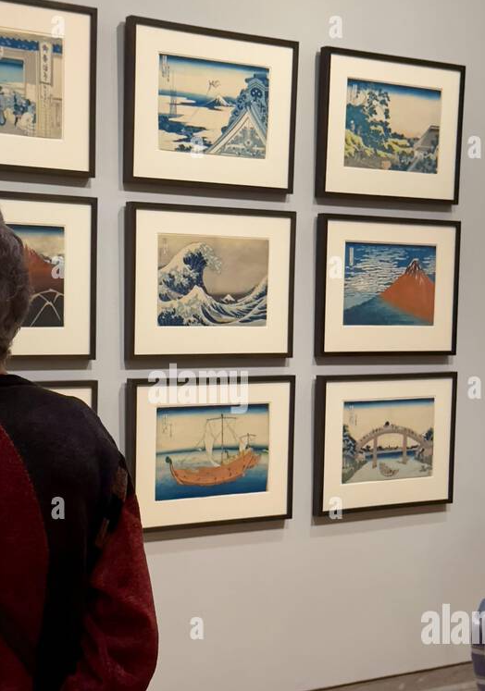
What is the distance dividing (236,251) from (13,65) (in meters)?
1.04

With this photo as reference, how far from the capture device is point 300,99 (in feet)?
14.4

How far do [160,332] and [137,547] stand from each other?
210 cm

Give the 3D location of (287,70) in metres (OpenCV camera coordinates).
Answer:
(0.16, -1.02, 4.31)

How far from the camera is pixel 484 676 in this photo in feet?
4.46

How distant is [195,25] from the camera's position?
13.5 feet

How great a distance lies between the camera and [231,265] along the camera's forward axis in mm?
4216

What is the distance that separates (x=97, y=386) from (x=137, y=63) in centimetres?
111

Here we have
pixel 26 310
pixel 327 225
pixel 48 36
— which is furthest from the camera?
pixel 327 225

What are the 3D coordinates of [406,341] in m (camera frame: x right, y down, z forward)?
(0.67, -0.01, 4.71)

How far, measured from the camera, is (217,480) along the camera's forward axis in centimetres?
419

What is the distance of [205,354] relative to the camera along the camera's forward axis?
4140 millimetres

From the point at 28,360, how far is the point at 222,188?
3.24ft

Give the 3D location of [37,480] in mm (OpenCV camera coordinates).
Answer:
(-334, 219, 1828)

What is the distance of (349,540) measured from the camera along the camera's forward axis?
4.59 m

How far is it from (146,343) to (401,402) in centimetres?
124

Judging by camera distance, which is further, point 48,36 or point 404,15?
point 404,15

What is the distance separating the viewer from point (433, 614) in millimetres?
4836

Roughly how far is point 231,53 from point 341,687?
99.1 inches

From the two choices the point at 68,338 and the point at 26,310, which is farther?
the point at 68,338

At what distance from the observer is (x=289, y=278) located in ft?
14.3

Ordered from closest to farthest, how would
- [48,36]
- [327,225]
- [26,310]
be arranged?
[26,310]
[48,36]
[327,225]

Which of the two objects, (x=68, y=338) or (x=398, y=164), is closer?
(x=68, y=338)
